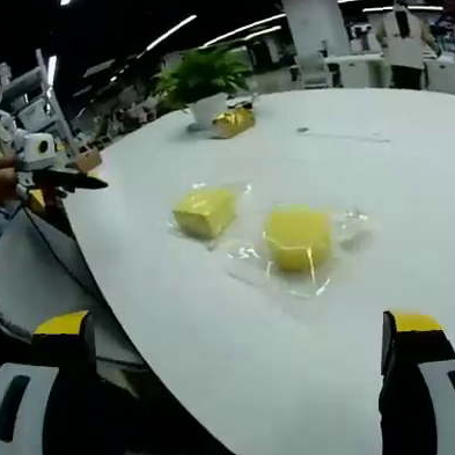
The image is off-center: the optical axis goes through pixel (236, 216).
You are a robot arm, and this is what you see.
Please state where the potted plant is relative to the camera as three numbers (x, y, z) in cm, using axes x right, y down, z forward.
Answer: (-10.5, -49.1, 79.3)
